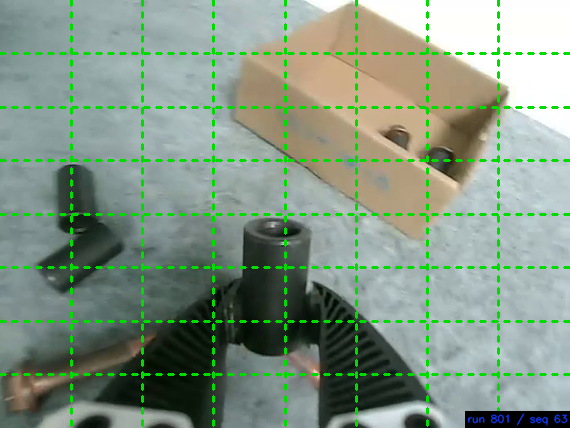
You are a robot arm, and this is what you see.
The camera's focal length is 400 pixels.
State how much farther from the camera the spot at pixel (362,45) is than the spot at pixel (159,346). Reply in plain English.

Estimated 26.2 cm.

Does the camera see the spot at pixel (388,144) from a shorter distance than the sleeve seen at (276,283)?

no

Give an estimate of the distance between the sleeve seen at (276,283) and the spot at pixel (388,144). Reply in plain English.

Approximately 14.6 cm.

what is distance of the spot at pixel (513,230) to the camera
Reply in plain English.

Roughly 28.7 cm.

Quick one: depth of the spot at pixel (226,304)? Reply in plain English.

The camera is 11.0 cm from the spot at pixel (226,304).

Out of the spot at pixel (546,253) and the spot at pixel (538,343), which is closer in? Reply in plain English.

The closer one is the spot at pixel (538,343).

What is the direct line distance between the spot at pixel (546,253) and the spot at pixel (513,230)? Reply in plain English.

2.6 cm

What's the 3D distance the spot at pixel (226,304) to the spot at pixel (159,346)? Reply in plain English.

About 2.3 cm.

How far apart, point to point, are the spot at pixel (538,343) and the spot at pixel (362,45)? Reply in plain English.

Approximately 26.7 cm.

